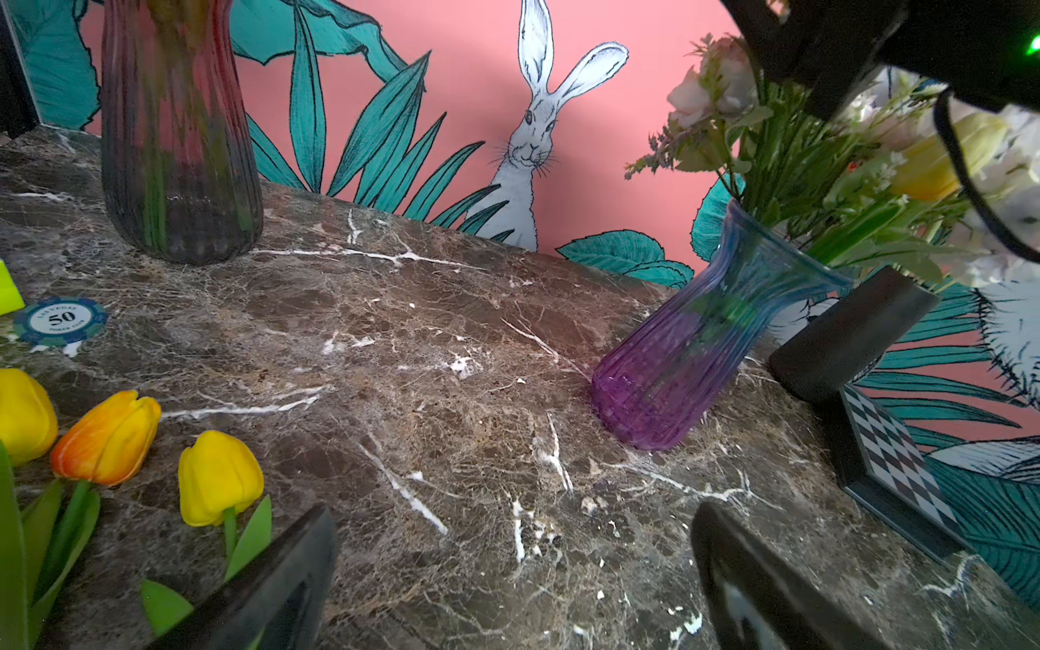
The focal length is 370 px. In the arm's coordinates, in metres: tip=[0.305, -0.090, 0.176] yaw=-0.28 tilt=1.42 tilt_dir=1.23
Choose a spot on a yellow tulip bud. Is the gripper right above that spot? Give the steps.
Yellow tulip bud: pixel (218, 472)
Where the gripper would land: below the picture
Gap right in the picture ≈ -0.110 m
Gap up in the picture ≈ 0.060 m
Picture right, in the arm's axes = (cos(yaw), sin(yaw)) = (cos(-0.28), sin(-0.28)) = (0.961, -0.276)
Picture up, in the arm's axes = (-sin(yaw), cos(yaw)) = (0.276, 0.961)
Move = gap right * picture right + gap up * picture up = -0.110 * (0.961, -0.276) + 0.060 * (0.276, 0.961) = (-0.089, 0.088) m
Target = tip + move = (0.305, -0.090) + (-0.089, 0.088) = (0.216, -0.002) m
Length of the move = sqrt((-0.089)^2 + 0.088^2) = 0.125 m
Lined up (within 0.02 m)? 0.125 >= 0.02, so no
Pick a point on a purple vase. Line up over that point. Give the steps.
Purple vase: pixel (662, 377)
Where the gripper would land: below the picture
Gap right in the picture ≈ 0.179 m
Gap up in the picture ≈ 0.186 m
Picture right, in the arm's axes = (cos(yaw), sin(yaw)) = (cos(-0.28), sin(-0.28)) = (0.961, -0.276)
Picture up, in the arm's axes = (-sin(yaw), cos(yaw)) = (0.276, 0.961)
Move = gap right * picture right + gap up * picture up = 0.179 * (0.961, -0.276) + 0.186 * (0.276, 0.961) = (0.223, 0.129) m
Target = tip + move = (0.305, -0.090) + (0.223, 0.129) = (0.528, 0.039) m
Length of the move = sqrt(0.223^2 + 0.129^2) = 0.258 m
Lined up before moving (within 0.02 m)? 0.258 >= 0.02, so no
